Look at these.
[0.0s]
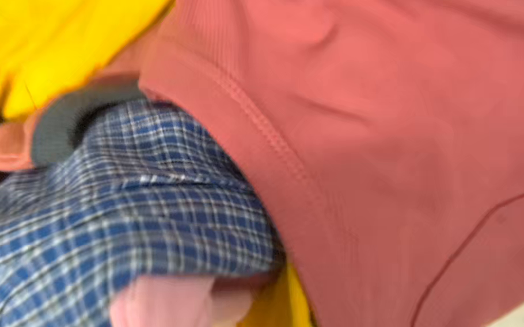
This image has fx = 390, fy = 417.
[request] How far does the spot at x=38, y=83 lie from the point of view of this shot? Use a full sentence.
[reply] From where the picture was taken, the spot at x=38, y=83 is about 0.175 m away.
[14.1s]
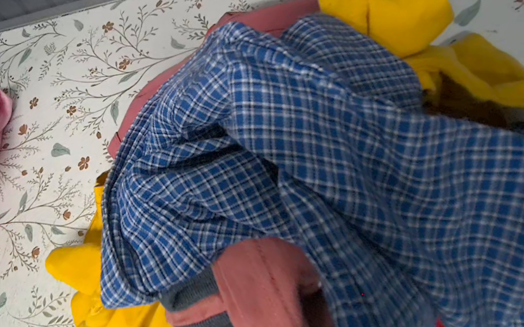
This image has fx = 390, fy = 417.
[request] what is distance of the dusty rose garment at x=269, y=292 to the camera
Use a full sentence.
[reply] The camera is separated from the dusty rose garment at x=269, y=292 by 0.194 m.
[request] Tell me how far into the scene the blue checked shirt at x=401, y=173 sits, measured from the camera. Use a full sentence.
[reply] Along the camera's viewing axis, the blue checked shirt at x=401, y=173 is 0.170 m out.
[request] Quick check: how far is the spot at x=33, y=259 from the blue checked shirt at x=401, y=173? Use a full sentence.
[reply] The actual distance between the spot at x=33, y=259 and the blue checked shirt at x=401, y=173 is close to 0.393 m.
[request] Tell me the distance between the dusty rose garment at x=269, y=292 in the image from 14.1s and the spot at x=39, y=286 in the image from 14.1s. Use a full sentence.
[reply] The actual distance between the dusty rose garment at x=269, y=292 in the image from 14.1s and the spot at x=39, y=286 in the image from 14.1s is close to 0.314 m.
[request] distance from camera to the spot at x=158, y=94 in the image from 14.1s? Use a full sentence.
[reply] By my estimate, the spot at x=158, y=94 in the image from 14.1s is 0.201 m from the camera.
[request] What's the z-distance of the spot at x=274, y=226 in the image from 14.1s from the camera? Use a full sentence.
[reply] The scene depth at the spot at x=274, y=226 in the image from 14.1s is 0.184 m.
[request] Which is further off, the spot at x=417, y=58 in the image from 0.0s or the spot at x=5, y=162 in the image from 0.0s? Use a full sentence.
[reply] As for the spot at x=417, y=58 in the image from 0.0s and the spot at x=5, y=162 in the image from 0.0s, the farther away is the spot at x=417, y=58 in the image from 0.0s.
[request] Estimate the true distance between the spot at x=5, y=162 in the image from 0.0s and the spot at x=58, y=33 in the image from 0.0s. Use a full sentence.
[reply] Between the spot at x=5, y=162 in the image from 0.0s and the spot at x=58, y=33 in the image from 0.0s, the distance is 0.072 m.
